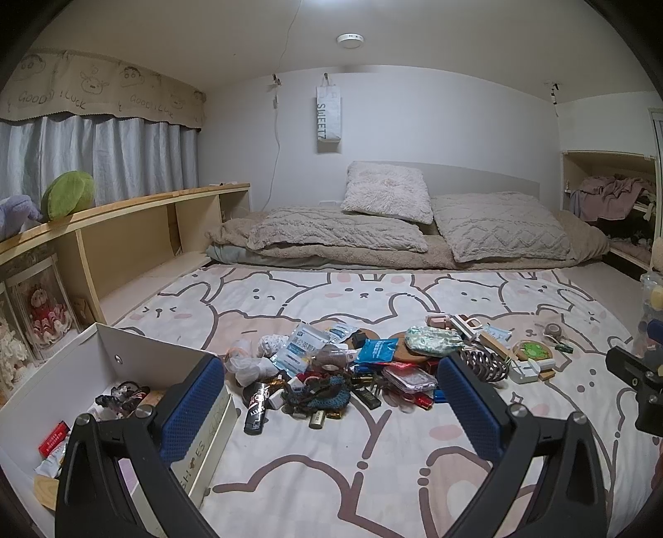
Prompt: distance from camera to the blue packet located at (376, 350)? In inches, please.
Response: It's 16 inches away.

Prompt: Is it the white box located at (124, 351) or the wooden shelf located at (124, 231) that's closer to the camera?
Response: The closer one is the white box.

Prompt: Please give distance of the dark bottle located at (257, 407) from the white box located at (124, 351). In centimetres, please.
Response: Close to 23 centimetres.

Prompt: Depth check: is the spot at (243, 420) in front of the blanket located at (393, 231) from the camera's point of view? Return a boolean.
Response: True

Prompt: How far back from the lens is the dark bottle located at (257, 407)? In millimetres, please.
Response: The camera is 315 millimetres from the dark bottle located at (257, 407).

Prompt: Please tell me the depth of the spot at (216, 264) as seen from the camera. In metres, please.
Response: Looks like 0.96 metres.

